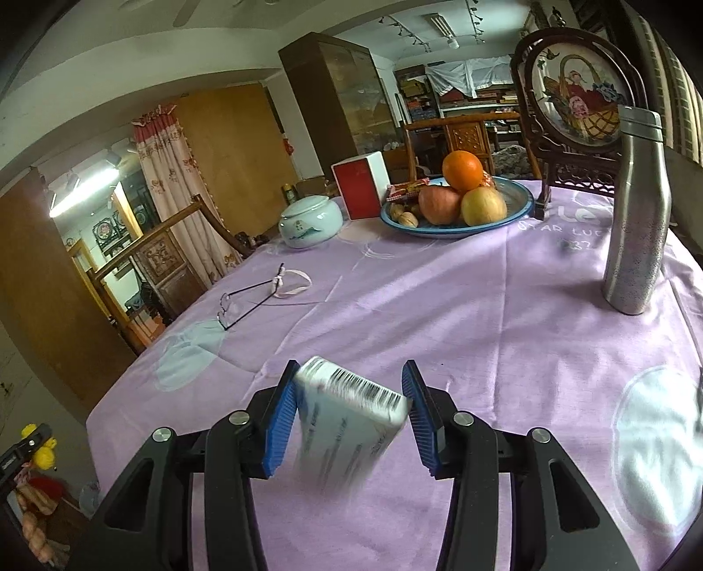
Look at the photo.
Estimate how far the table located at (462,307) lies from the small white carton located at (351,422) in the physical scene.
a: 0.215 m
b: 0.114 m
a
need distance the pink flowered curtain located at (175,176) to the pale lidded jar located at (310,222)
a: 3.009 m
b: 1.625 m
b
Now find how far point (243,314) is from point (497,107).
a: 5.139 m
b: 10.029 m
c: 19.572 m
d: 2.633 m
a
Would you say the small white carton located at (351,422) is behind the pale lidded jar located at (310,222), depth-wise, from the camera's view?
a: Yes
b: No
b
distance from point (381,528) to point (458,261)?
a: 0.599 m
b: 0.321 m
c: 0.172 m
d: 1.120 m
b
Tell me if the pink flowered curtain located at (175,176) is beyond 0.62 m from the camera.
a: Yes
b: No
a
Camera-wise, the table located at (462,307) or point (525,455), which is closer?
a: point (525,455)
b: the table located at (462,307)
a
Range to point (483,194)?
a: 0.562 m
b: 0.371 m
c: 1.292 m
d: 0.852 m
b
